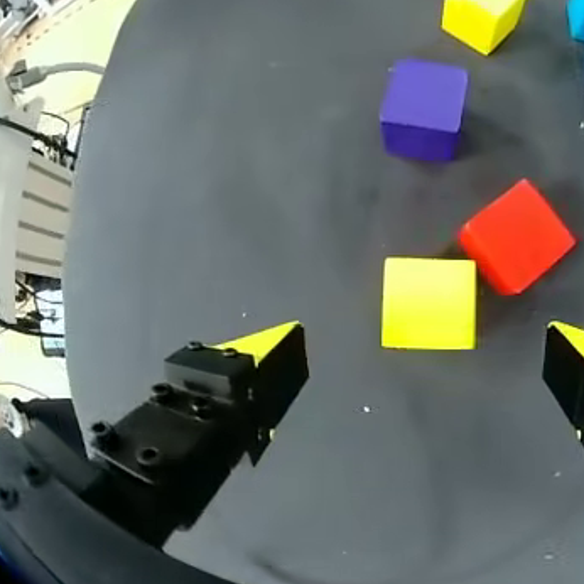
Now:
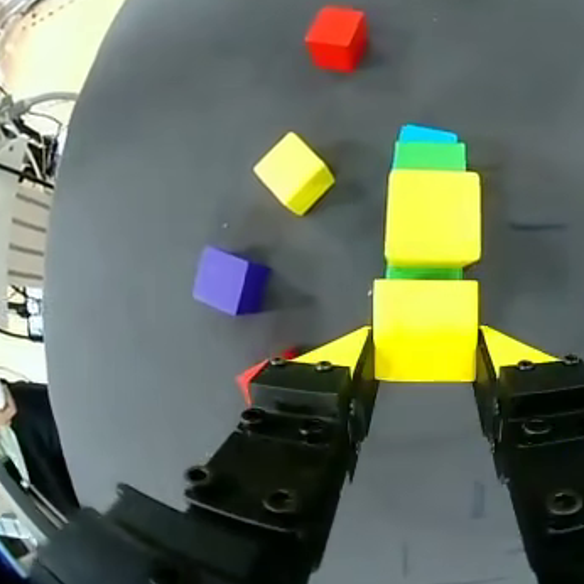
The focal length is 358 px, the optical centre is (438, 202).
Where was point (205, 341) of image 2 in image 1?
[362, 218]
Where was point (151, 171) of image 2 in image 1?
[257, 36]
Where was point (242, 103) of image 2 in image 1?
out of view
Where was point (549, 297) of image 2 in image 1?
out of view
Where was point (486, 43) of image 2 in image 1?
out of view
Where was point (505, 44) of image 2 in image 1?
out of view
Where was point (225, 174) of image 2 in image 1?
[376, 22]
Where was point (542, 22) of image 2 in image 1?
out of view
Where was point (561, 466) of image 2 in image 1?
on the gripper
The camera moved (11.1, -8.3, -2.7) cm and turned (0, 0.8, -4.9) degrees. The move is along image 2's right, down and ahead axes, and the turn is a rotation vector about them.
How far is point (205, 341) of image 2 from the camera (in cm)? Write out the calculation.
Match in image 1: (362, 218)
Lens distortion: too large to triangulate
Depth ≈ 17.5 cm
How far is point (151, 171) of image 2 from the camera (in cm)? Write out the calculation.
Match in image 1: (257, 36)
Lens distortion: too large to triangulate
Depth ≈ 19.7 cm
